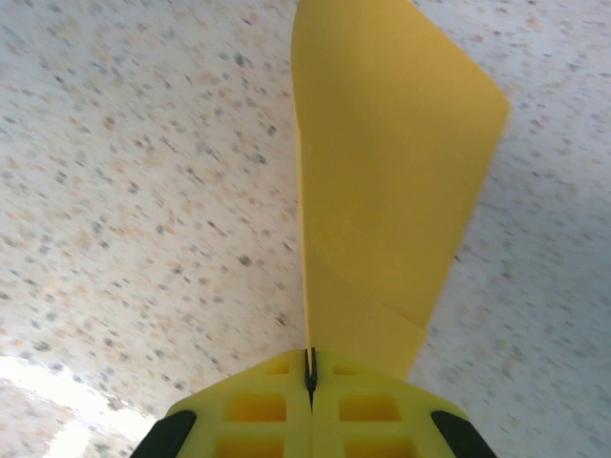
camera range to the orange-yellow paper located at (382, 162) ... 14.0 centimetres.
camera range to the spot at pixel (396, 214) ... 13.9 centimetres.
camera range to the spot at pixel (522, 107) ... 15.0 centimetres.
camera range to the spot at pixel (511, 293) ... 14.1 centimetres.
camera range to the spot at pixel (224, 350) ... 12.7 centimetres.
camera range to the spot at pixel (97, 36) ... 13.4 centimetres.
